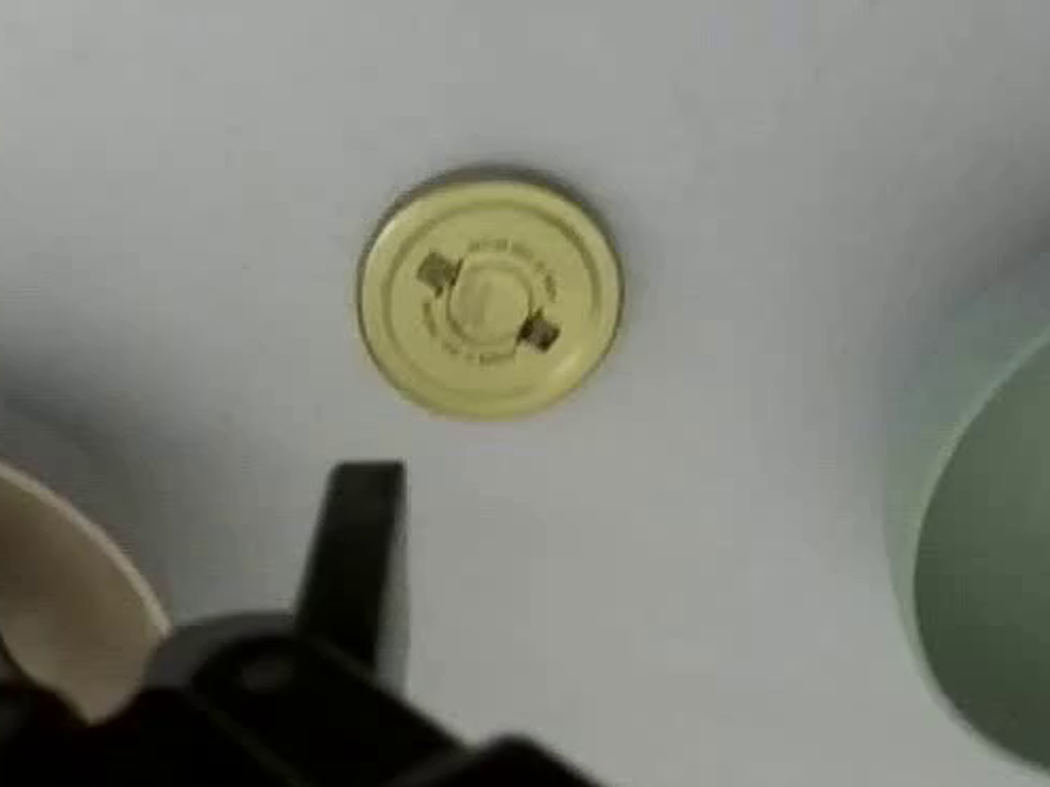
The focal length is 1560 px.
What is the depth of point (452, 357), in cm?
39.5
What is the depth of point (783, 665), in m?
0.453
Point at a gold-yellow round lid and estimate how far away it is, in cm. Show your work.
Pixel: (486, 270)
Edge pixels: (359, 298), (620, 298)
Size in pixels = 620 - 359 = 261 px
Real size ≈ 6.5 cm
Depth = focal length × real size / size in pixels = 1560 × 6.5 / 261 = 38.9 cm
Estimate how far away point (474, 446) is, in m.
0.413
